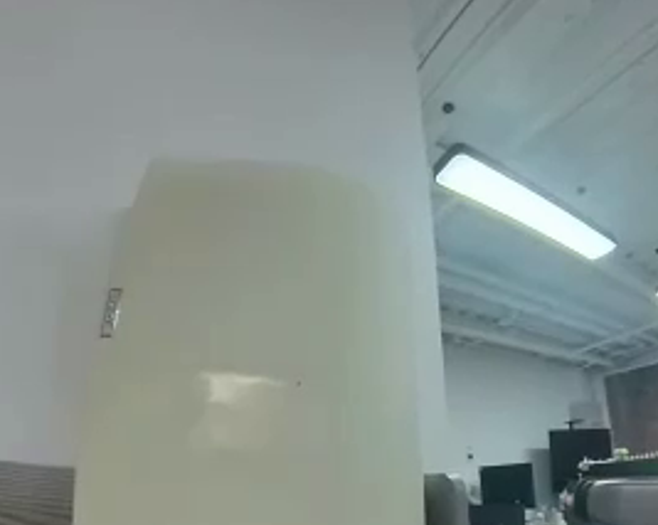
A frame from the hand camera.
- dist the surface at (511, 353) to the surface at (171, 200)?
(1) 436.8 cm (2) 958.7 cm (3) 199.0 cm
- (1) 436.8 cm
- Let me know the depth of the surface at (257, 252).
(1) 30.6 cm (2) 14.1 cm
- (1) 30.6 cm
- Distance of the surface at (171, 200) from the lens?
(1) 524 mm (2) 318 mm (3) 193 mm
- (2) 318 mm
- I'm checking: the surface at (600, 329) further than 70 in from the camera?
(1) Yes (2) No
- (1) Yes
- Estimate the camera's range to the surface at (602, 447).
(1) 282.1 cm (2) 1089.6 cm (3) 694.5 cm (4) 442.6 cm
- (1) 282.1 cm
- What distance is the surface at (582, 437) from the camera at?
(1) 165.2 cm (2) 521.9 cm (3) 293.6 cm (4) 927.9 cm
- (3) 293.6 cm
